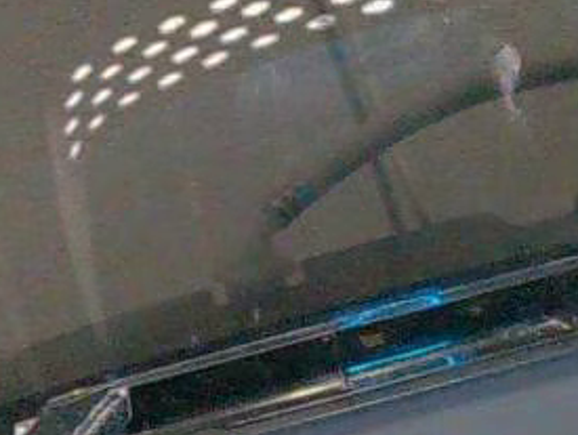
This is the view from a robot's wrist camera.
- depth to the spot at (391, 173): 35.4 cm
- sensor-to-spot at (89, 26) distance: 33.0 cm
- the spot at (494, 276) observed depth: 37.0 cm
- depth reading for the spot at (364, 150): 34.9 cm
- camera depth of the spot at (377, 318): 36.4 cm
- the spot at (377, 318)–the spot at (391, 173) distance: 6.1 cm
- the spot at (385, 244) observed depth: 36.4 cm
